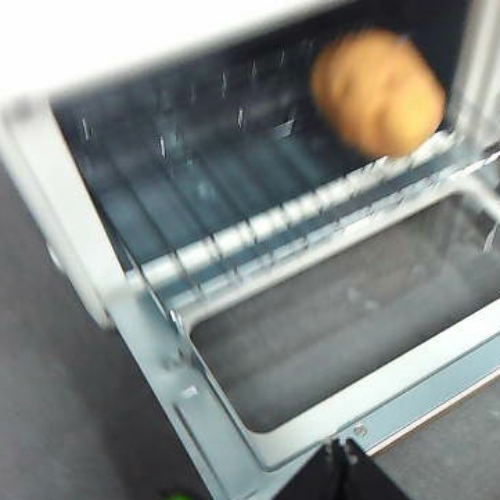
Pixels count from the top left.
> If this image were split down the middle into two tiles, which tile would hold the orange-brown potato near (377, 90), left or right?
right
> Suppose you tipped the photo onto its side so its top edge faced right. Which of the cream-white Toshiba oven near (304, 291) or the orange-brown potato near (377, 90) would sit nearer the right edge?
the orange-brown potato
